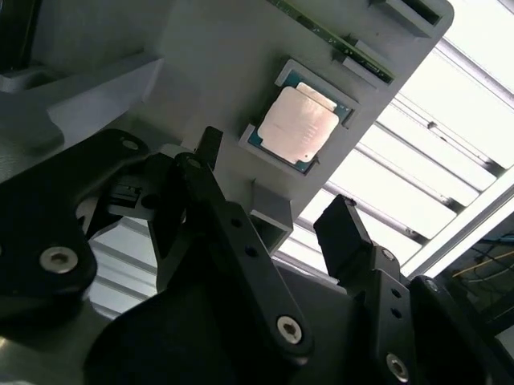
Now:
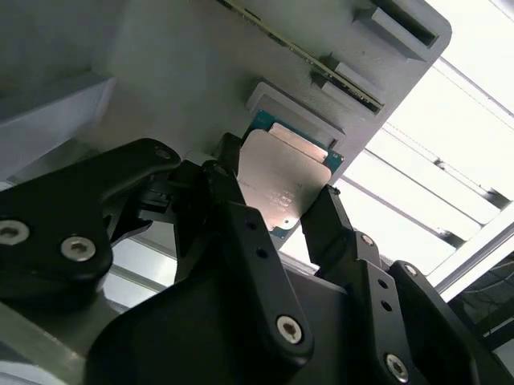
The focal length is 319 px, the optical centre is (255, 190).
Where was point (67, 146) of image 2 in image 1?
[116, 116]
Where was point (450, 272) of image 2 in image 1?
[451, 235]
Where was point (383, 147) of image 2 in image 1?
[393, 118]
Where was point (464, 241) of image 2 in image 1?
[464, 207]
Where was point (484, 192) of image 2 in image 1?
[482, 162]
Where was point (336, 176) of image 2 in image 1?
[351, 144]
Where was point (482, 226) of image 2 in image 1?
[480, 193]
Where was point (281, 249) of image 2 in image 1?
[300, 213]
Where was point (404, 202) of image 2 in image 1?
[411, 169]
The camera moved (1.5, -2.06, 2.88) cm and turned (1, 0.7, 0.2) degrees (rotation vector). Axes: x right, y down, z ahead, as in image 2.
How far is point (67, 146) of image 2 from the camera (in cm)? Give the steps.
Match in image 1: (116, 116)
Lens distortion: small
Corrected for the turn = (116, 116) rotated by (-1, -0.7, -0.2) degrees = (112, 122)
Parallax in x = 112 - 67 = 45 px
Pixels from centre = 112 - 255 = -143 px
Depth = (focal length * move right - pixels from centre * move ahead) / parallax = (319 * 1.5 - (-143) * 2.88) / 45 = (478.5 - (-411.84)) / 45 = 890.34 / 45 = 19.8 cm
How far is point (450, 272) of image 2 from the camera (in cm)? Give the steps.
Match in image 1: (451, 235)
Lens distortion: small
Corrected for the turn = (451, 235) rotated by (-1, -0.7, -0.2) degrees = (446, 240)
Parallax in y = 240 - 272 = -32 px
Pixels from centre = 240 - 190 = 50 px
Depth = (focal length * move down - pixels from centre * move ahead) / parallax = (319 * (-2.06) - 50 * 2.88) / (-32) = (-657.14 - 144) / (-32) = -801.14 / (-32) = 25.0 cm
